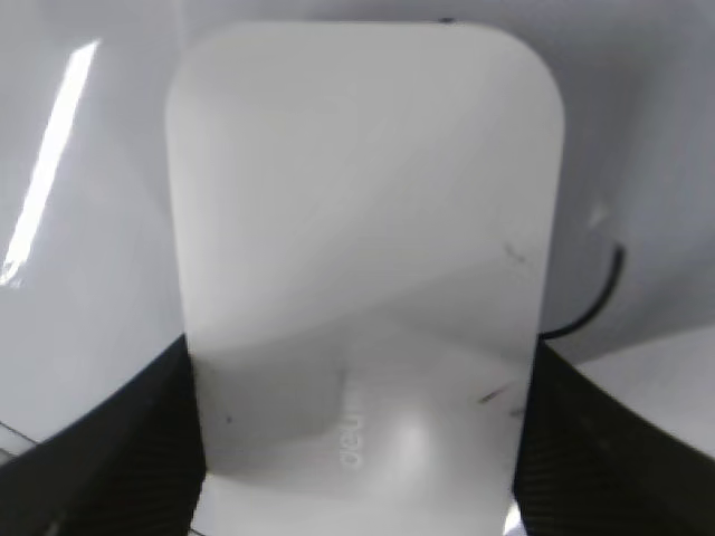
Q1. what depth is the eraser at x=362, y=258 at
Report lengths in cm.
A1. 8.9

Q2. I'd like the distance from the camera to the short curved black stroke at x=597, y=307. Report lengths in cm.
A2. 12.0

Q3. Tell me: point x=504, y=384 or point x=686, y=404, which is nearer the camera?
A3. point x=504, y=384

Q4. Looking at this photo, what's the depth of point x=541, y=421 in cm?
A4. 9.4

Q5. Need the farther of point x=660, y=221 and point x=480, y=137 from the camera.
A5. point x=660, y=221

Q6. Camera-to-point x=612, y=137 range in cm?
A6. 10.4

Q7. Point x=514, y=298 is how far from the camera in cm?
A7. 9.0

